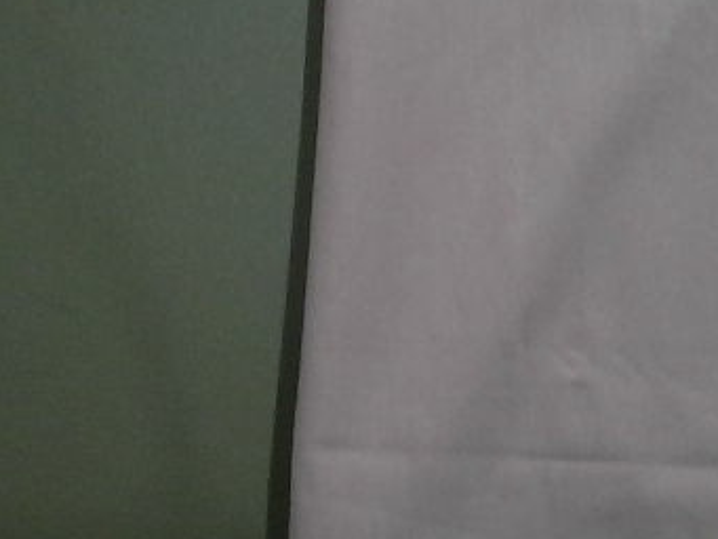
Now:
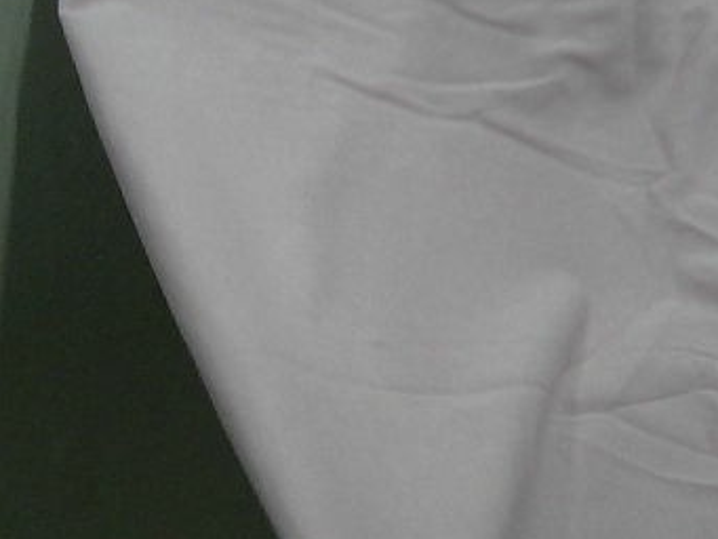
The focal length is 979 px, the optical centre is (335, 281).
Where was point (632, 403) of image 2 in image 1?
out of view
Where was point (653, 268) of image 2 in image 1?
out of view
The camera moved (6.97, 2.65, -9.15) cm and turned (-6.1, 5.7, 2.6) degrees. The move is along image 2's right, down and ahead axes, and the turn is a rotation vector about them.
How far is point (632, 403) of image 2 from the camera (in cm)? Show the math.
Match in image 1: out of view, so can't triangulate
Depth ≈ 32.3 cm
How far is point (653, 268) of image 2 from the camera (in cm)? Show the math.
Match in image 1: out of view, so can't triangulate
Depth ≈ 34.2 cm
